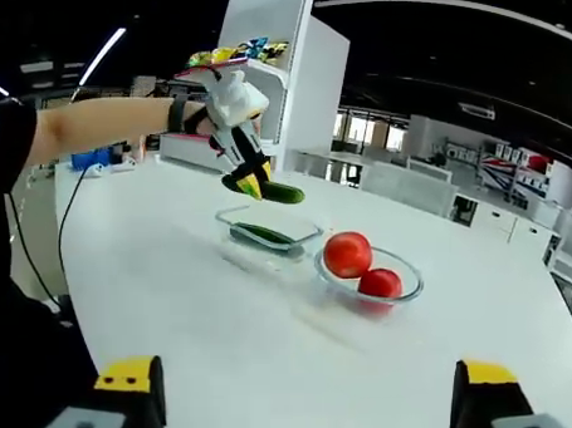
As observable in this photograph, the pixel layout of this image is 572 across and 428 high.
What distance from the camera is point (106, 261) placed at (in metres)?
0.400

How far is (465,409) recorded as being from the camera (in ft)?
0.179

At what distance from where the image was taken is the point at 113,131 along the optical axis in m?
0.319

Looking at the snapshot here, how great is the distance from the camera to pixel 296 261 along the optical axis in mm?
501

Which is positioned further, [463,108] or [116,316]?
[463,108]

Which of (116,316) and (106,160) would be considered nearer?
(116,316)

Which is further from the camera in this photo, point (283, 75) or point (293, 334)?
point (283, 75)

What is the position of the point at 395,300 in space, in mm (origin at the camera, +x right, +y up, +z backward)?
(145, -114, -317)

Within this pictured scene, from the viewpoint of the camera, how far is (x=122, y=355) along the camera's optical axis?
22.8 centimetres

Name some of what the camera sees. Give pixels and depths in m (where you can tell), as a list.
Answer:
- rectangular container (268, 234)
- bowl (341, 285)
- white table (265, 360): 0.267 m

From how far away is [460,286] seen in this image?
46.9 cm

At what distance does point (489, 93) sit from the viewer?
3.353 metres

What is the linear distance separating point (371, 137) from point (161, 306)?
6035 mm

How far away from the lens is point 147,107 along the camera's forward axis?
0.341 m

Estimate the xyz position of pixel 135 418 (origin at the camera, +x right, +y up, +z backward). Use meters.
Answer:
(-0.047, -0.059, -0.051)

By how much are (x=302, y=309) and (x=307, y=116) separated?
305.4 cm

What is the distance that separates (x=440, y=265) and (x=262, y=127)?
1.147m

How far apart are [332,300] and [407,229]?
1.664 ft
